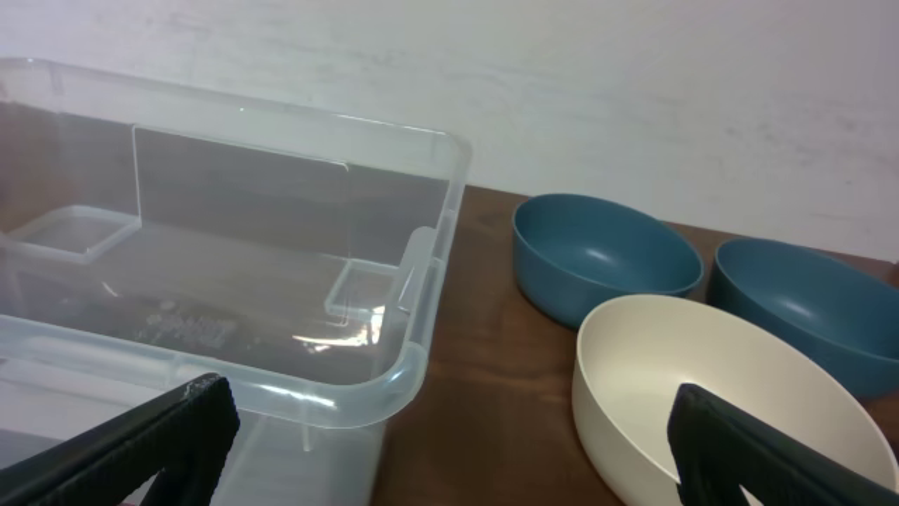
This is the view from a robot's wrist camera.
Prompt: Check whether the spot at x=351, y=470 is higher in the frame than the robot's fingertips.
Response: no

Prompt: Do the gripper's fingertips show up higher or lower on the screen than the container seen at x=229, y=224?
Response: lower

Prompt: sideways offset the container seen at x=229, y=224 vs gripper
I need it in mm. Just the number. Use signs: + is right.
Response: -194

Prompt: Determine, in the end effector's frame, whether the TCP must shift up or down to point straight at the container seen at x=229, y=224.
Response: down

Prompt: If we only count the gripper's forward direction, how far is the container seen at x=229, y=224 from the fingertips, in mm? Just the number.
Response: 304

